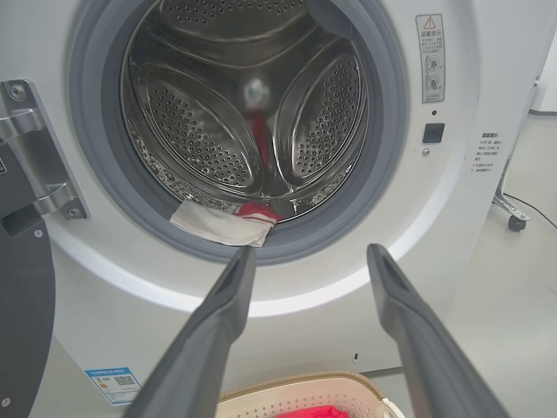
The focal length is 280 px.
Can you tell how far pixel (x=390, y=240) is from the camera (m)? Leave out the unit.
0.36

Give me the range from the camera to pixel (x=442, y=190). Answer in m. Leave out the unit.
0.33

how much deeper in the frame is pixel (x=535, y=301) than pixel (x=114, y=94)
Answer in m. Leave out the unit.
0.35

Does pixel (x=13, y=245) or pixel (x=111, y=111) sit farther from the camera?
pixel (x=111, y=111)

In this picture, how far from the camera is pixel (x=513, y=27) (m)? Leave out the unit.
0.24

